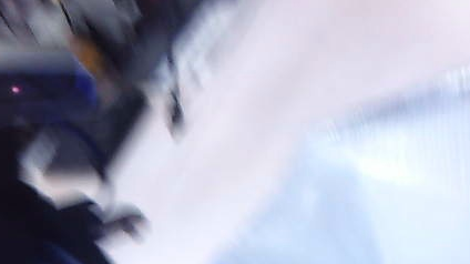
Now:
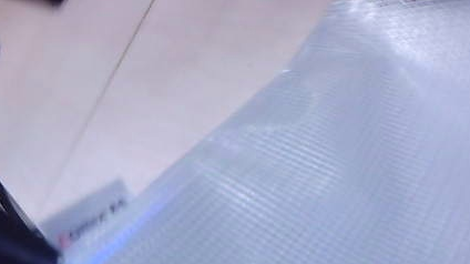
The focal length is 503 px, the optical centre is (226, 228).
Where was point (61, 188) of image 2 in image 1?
out of view
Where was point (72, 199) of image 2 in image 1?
out of view
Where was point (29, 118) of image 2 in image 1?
hidden
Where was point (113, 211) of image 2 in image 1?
out of view
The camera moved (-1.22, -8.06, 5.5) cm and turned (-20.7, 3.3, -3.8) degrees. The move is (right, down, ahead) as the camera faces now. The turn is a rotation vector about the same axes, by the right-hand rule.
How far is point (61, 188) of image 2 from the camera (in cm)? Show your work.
In image 1: out of view, so can't triangulate
Depth ≈ 44.0 cm
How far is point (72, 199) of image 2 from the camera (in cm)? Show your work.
In image 1: out of view, so can't triangulate
Depth ≈ 42.0 cm
